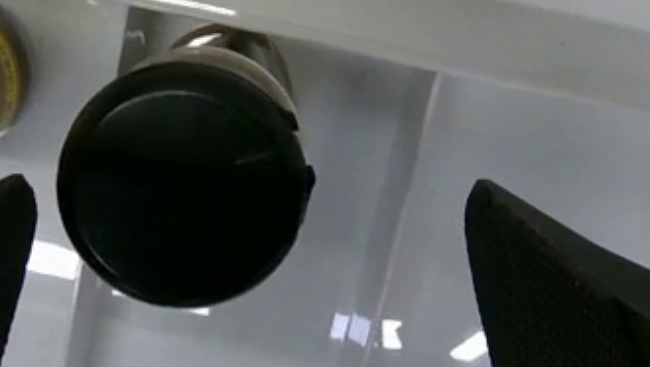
Q1. How far from the tips of my gripper is the small black-capped bottle at [186, 182]? Round it.
A1. 3 cm

